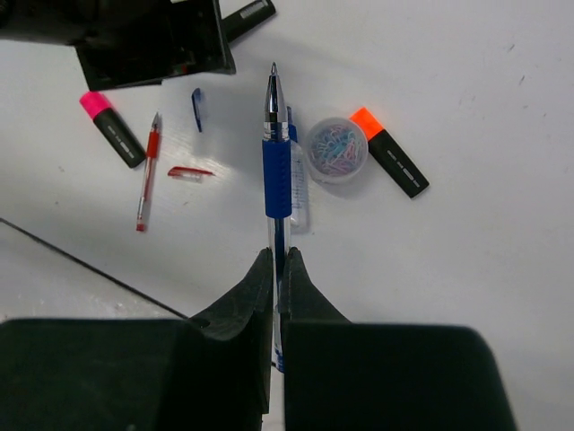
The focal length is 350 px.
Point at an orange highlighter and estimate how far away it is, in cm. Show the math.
Position in the image: (390, 162)
Opposite edges: (354, 113), (420, 192)
Size in pixels = sqrt((420 - 354)^2 + (192 - 113)^2) = 103 px
True size: about 10.6 cm
Distance = focal length * true size / size in pixels = 350 * 10.6 / 103 = 36.0 cm
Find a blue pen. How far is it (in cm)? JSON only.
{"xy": [276, 171], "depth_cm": 12.9}
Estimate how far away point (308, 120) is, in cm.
38.5
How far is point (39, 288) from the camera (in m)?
0.401
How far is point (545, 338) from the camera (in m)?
0.334
